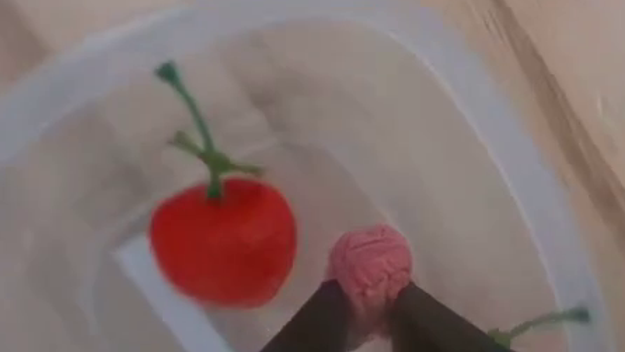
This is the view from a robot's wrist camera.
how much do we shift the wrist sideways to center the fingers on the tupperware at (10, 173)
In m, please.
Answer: 0.113 meters left
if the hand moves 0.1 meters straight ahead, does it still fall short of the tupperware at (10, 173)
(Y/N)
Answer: N
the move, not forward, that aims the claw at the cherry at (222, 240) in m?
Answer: 0.040 meters left / 0.003 meters up
